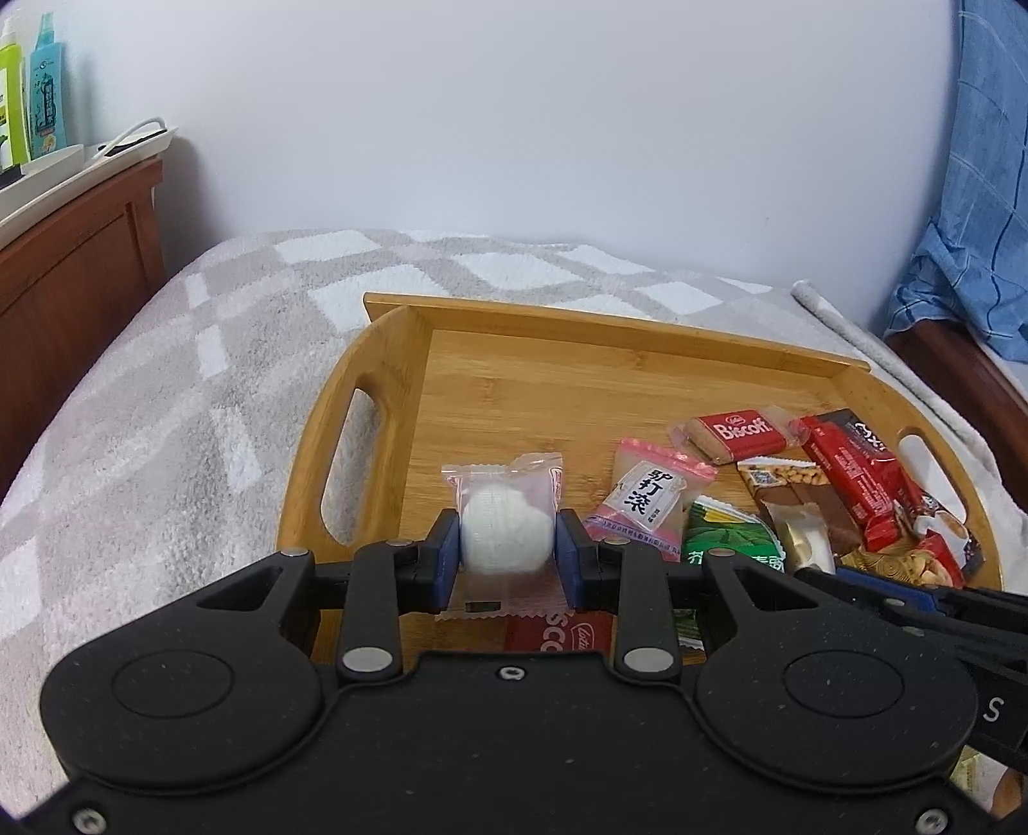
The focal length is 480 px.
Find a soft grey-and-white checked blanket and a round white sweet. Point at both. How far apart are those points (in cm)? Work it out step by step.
Soft grey-and-white checked blanket: pixel (151, 488), depth ≈ 18.1 cm
Round white sweet: pixel (505, 534), depth ≈ 13.3 cm
Difference in the image plane ≈ 17.1 cm
Depth difference = 18.1 - 13.3 = 4.8 cm
Distance = √(difference in the image plane² + depth difference²) = √(17.1² + 4.8²) = 17.8 cm
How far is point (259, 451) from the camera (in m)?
0.207
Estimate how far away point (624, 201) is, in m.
0.484
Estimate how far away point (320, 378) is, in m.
0.252
